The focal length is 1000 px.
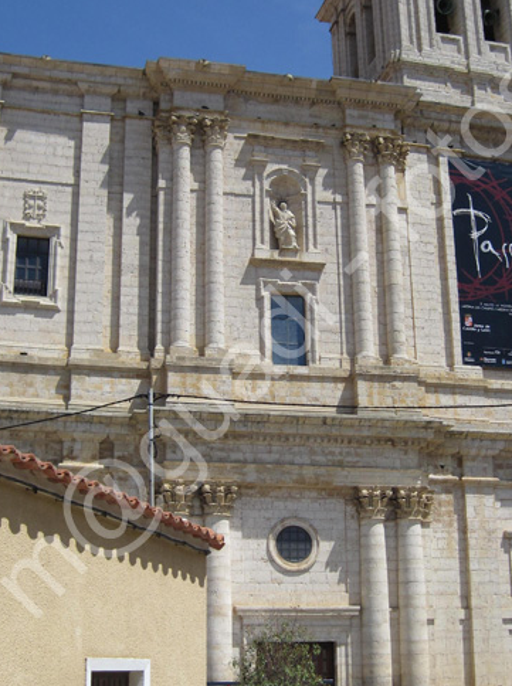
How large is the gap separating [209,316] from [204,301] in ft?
1.62

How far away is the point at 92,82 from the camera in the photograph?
2615cm

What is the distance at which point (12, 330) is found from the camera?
23774 millimetres

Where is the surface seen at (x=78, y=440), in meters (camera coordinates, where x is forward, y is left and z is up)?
(22.90, 4.04, -2.22)

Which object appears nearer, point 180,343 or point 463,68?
point 180,343

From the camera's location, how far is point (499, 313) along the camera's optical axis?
88.3ft

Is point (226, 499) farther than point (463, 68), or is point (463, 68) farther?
point (463, 68)

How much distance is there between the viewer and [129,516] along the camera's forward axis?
12.1 metres

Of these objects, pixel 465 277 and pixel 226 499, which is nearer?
pixel 226 499

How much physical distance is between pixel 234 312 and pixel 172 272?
5.98 feet

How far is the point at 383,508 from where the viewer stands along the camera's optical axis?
77.4 feet

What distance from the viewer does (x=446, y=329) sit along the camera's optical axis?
26.4 meters

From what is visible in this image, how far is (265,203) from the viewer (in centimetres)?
2618

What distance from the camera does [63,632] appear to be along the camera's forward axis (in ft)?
34.5

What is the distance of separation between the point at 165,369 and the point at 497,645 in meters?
10.4

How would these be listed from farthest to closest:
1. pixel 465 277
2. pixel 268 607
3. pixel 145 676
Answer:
pixel 465 277, pixel 268 607, pixel 145 676

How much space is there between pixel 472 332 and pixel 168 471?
9209mm

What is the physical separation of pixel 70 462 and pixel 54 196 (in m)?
6.97

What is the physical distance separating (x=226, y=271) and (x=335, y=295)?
2.90 m

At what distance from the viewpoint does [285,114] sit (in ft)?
89.1

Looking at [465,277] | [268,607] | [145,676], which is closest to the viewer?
[145,676]

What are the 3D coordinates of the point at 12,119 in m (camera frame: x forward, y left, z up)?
(25.59, 6.16, 5.64)

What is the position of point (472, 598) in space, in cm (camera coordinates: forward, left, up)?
(2399, -525, -619)
